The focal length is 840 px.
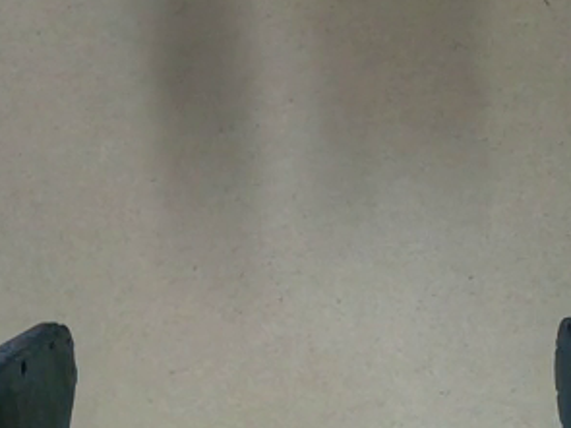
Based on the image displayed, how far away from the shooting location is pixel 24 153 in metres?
0.214

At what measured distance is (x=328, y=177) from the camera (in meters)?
0.199

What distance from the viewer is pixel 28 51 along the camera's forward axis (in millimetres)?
202

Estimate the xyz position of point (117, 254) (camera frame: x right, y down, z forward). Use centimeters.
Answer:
(-4.4, 1.1, 22.1)

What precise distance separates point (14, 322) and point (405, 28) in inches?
5.34

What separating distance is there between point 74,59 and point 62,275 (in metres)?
0.060

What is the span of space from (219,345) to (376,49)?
0.091 meters

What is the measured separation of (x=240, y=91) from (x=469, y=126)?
0.053 m

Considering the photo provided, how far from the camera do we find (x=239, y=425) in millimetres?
235

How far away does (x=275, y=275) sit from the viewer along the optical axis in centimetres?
21.3

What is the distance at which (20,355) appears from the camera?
124mm

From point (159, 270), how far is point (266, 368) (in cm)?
3.9

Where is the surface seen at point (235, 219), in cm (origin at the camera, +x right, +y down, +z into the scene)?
(-1.2, 0.2, 20.9)

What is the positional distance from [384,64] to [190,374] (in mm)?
102

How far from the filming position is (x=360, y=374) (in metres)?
0.220

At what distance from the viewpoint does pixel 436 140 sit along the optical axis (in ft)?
0.623

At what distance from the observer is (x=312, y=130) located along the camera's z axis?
19.5 cm

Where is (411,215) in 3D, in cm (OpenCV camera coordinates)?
(3.0, 0.1, 19.9)
